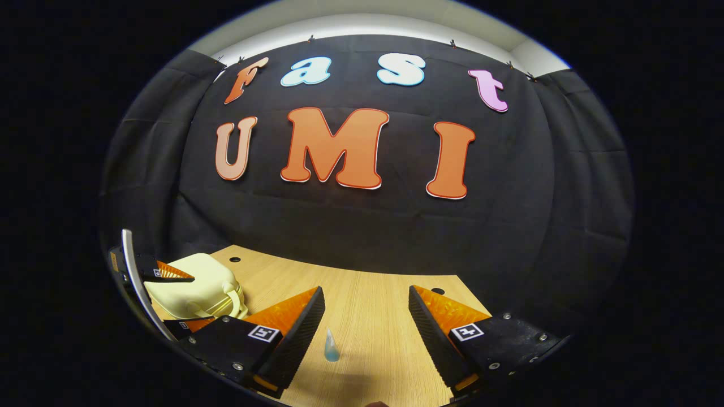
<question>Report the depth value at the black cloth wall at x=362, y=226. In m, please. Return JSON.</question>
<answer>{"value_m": 0.624}</answer>
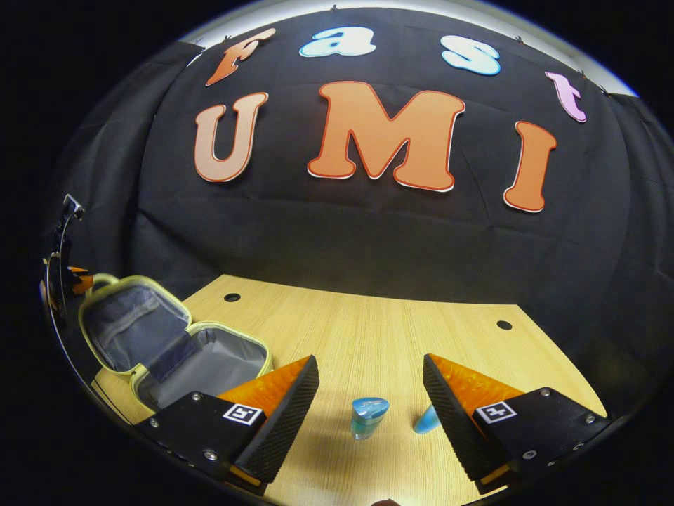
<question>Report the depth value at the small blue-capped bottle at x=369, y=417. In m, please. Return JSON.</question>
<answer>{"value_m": 0.181}</answer>
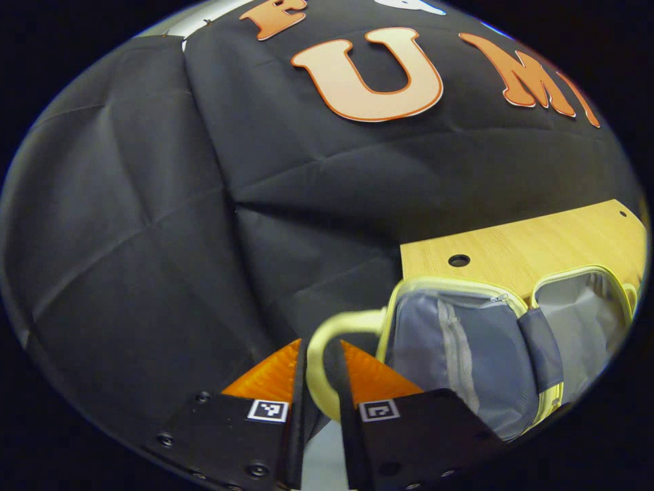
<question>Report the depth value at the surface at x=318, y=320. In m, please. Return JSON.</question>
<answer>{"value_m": 0.601}</answer>
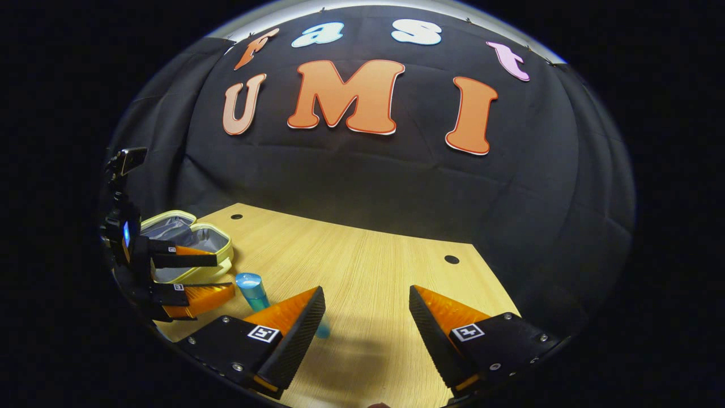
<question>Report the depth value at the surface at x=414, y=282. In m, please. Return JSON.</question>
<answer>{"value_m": 0.416}</answer>
